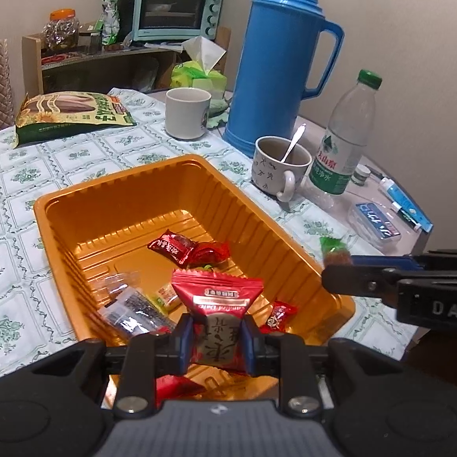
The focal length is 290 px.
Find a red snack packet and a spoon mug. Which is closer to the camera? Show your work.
Red snack packet: at (217, 303), depth ≈ 14.2 cm
Spoon mug: at (280, 165), depth ≈ 38.2 cm
Depths: 14.2 < 38.2
Closer: red snack packet
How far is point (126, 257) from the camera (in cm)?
31.4
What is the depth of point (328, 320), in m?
0.231
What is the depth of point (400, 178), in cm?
84.0
